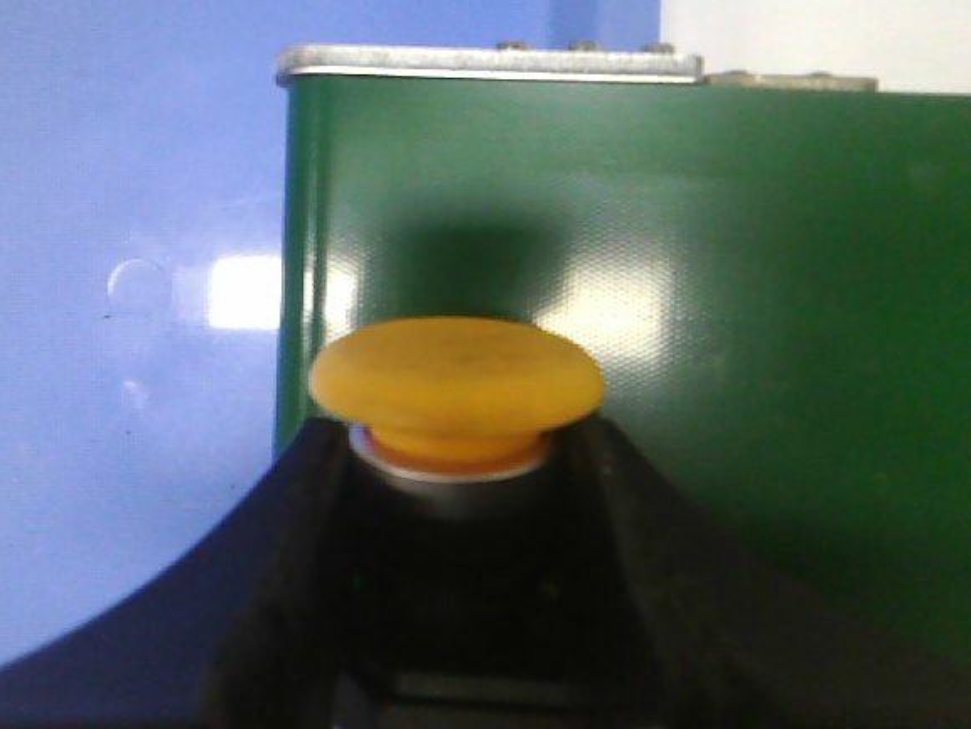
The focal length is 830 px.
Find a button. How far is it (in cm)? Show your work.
Pixel: (455, 380)
Opposite edges: (311, 394), (604, 394)
Size in the image = 604 − 311 = 293 px
Real size ≈ 4.1 cm
Depth = focal length × real size / size in the image = 830 × 4.1 / 293 = 11.6 cm
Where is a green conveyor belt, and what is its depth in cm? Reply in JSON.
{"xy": [725, 343], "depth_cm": 14.8}
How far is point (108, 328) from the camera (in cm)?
21.9
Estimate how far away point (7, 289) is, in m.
0.220
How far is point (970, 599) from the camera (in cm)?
14.5
